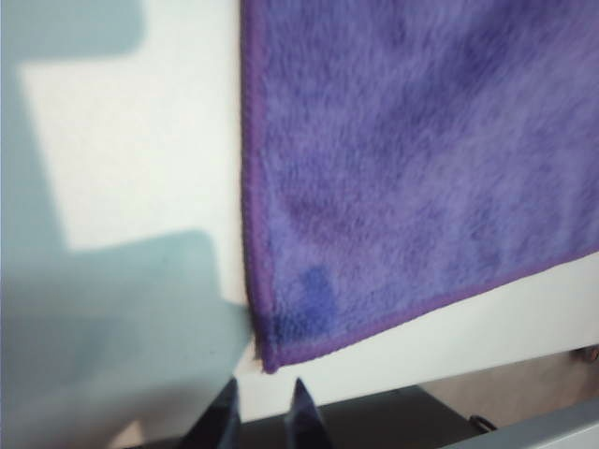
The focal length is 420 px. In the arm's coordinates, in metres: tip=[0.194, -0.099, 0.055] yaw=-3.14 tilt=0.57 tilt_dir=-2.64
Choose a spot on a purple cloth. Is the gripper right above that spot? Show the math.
Purple cloth: at (421, 135)
Where the gripper would land: (223, 335)
Error right in the image ≈ 0.061 m
Error up in the image ≈ 0.056 m
Image right, in the arm's axes = (cos(yaw), sin(yaw)) = (cos(-3.14), sin(-3.14)) = (-1.000, -0.002)
Image up, in the arm's axes = (-sin(yaw), cos(yaw)) = (0.002, -1.000)
Move = error right * image right + error up * image up = 0.061 * (-1.000, -0.002) + 0.056 * (0.002, -1.000) = (-0.061, -0.056) m
Goal = tip + move = (0.194, -0.099) + (-0.061, -0.056) = (0.133, -0.155) m
Length of the move = sqrt((-0.061)^2 + (-0.056)^2) = 0.083 m
Lined up (within 0.02 m)? 0.083 >= 0.02, so no
